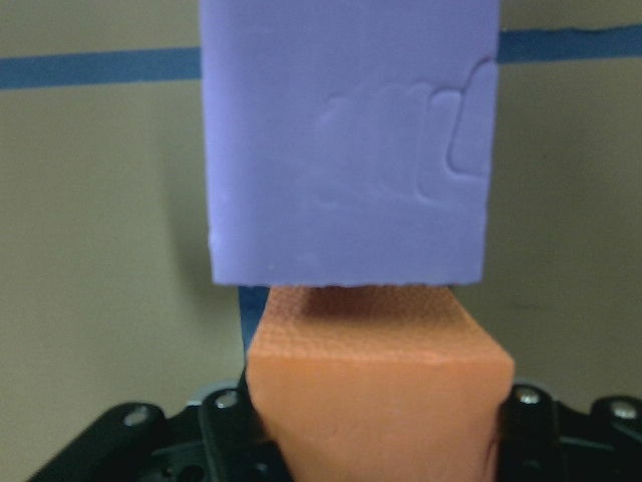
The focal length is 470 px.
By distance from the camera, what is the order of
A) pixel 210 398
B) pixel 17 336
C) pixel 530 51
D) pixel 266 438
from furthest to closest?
1. pixel 17 336
2. pixel 530 51
3. pixel 210 398
4. pixel 266 438

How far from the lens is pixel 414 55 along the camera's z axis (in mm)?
93

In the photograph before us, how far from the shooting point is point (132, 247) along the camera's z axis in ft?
0.543

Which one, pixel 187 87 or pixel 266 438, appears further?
pixel 187 87

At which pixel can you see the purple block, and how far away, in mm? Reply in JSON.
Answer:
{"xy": [346, 141], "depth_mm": 96}

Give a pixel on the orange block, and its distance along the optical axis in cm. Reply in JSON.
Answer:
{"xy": [376, 391], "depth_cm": 10.2}

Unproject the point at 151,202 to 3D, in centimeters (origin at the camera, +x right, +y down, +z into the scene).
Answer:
(-6.1, -1.3, 16.2)

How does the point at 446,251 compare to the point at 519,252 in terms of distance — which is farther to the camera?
the point at 519,252

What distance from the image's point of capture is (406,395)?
0.337ft

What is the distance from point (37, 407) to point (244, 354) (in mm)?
84

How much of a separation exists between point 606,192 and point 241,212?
126 millimetres

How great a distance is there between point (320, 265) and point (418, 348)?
0.030 meters

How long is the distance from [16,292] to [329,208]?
5.39 inches

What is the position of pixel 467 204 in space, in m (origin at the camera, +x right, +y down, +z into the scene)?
(0.029, -0.007, 0.098)

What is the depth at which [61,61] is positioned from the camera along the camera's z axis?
0.507ft

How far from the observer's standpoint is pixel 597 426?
97 millimetres

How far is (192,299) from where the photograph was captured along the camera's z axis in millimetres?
169

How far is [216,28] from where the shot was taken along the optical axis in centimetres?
9.2

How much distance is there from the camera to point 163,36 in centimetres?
15.2
